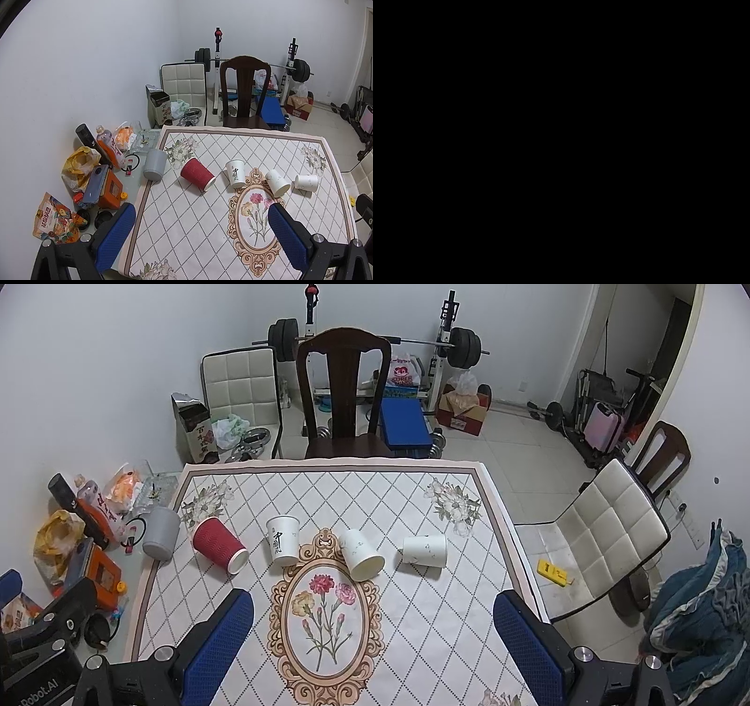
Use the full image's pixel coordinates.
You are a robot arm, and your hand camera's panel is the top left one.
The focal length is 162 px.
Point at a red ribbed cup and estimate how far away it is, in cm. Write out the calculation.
Position in the image: (198, 174)
Endpoints: (185, 163), (209, 187)
Size in pixels = √((209 − 185)² + (187 − 163)²) = 34 px
Physical size ≈ 11.7 cm
Depth = focal length × physical size / size in pixels = 162 × 11.7 / 34 = 55.7 cm
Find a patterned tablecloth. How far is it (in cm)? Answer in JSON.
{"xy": [199, 230], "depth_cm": 48.7}
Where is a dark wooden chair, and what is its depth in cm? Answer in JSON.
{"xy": [246, 93], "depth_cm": 122.3}
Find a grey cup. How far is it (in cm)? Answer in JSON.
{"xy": [154, 163], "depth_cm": 58.0}
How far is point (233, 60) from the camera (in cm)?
105.8
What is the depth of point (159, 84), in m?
1.33
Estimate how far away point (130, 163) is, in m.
0.69
